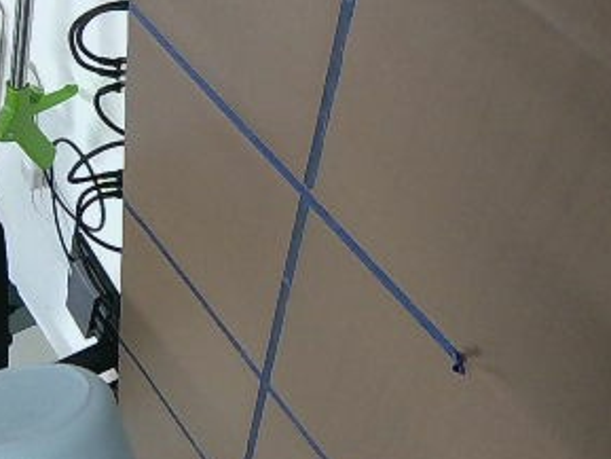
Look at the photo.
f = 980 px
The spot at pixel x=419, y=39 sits 520 millimetres from the camera.
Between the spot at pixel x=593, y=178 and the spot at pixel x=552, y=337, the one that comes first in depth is the spot at pixel x=593, y=178.
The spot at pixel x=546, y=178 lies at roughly 488 millimetres from the camera.
